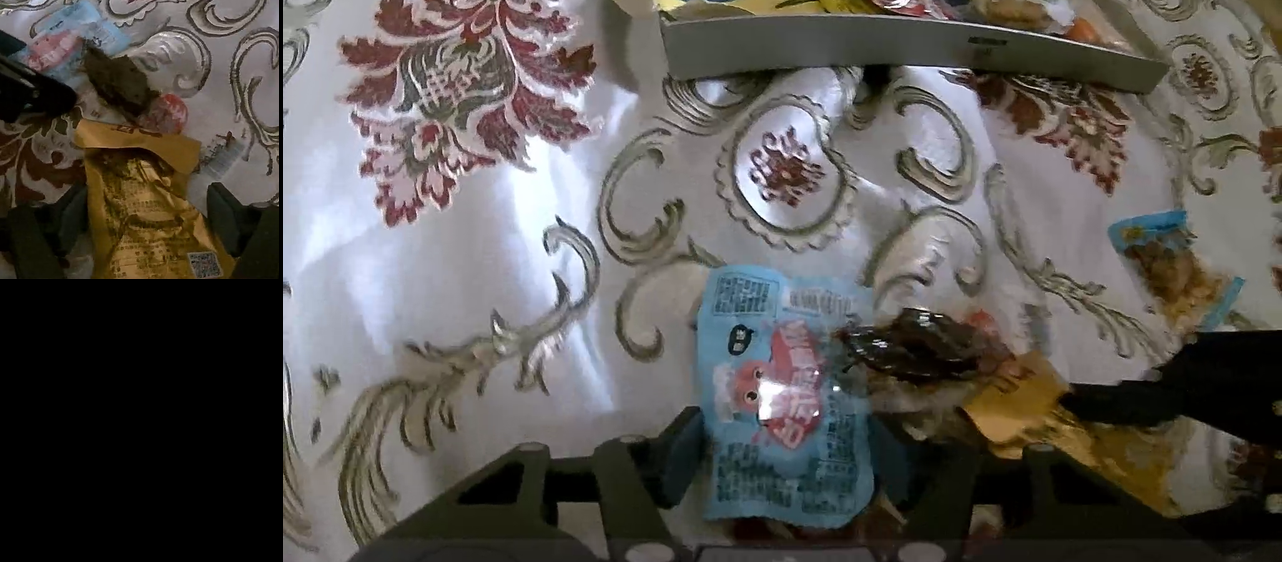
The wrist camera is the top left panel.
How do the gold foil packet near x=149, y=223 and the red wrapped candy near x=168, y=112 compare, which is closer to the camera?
the gold foil packet

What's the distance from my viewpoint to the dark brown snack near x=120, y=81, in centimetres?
20.2 cm

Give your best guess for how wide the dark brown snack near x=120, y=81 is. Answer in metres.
0.029 m

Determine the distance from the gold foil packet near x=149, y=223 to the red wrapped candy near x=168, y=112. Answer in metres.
0.079 m

